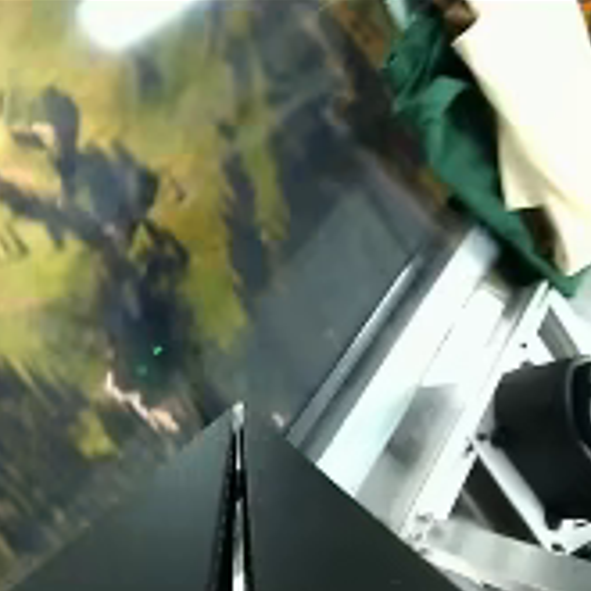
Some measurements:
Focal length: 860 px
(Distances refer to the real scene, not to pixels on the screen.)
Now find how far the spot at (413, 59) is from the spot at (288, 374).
13.5 inches
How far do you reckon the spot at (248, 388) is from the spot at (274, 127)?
8.9 inches
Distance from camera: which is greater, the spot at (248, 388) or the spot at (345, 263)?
the spot at (345, 263)
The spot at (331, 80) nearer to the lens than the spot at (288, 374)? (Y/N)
N
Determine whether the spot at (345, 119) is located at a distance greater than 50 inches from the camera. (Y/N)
N
